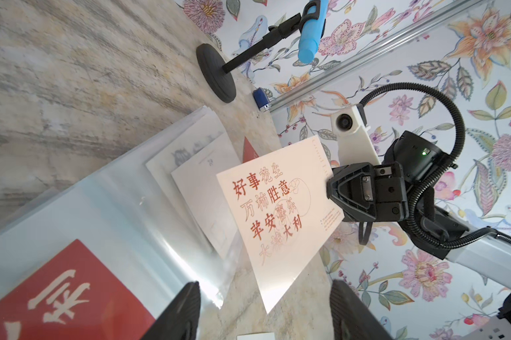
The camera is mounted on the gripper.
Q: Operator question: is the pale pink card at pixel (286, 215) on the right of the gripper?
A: Yes
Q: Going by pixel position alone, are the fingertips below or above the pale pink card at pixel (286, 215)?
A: Below
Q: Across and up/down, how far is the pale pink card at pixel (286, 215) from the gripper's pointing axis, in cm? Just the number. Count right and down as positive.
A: (1.5, 2.3)
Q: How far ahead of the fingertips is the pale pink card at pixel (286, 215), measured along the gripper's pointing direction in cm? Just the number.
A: 8.0
